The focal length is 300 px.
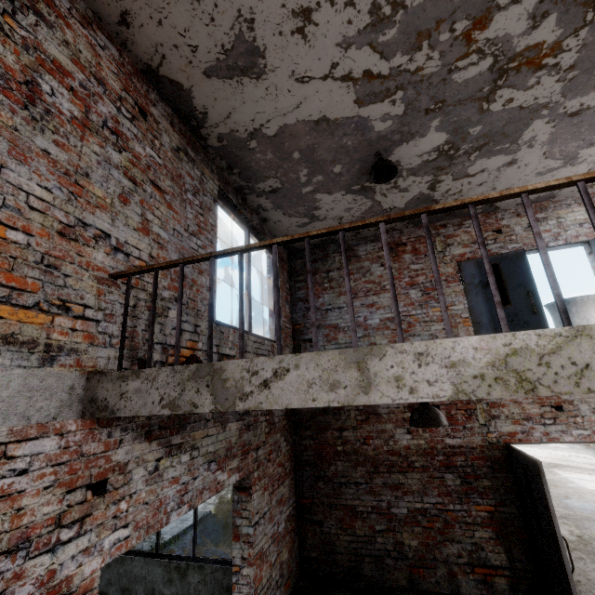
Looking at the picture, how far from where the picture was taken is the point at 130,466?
95.2 inches

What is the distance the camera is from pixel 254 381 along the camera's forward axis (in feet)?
5.86

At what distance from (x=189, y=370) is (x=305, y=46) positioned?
11.2ft

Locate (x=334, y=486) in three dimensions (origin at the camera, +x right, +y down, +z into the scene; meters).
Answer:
(0.70, 3.62, 5.70)

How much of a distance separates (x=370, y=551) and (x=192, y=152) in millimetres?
7105

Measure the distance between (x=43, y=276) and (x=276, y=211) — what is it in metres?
4.43

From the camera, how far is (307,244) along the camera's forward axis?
2031 mm

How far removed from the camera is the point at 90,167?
97.1 inches

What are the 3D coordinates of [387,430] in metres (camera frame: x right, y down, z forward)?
(1.71, 2.55, 5.68)

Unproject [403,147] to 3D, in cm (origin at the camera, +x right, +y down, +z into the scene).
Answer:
(160, -228, 452)

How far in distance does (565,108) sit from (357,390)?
5135mm

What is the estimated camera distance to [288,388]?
1713 mm

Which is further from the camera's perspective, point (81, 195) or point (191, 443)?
point (191, 443)

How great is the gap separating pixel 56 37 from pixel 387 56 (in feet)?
10.1

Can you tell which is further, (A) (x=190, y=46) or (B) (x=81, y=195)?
(A) (x=190, y=46)

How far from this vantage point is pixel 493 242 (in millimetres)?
6289

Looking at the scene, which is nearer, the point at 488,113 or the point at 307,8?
the point at 307,8

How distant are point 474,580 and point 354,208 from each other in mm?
6661

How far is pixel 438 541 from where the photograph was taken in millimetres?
5020

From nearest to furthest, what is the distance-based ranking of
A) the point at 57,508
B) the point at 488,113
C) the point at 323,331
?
the point at 57,508, the point at 488,113, the point at 323,331

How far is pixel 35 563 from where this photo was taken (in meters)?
1.73

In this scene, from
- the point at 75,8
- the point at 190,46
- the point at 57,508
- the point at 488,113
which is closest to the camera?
the point at 57,508

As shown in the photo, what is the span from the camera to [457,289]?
6250mm
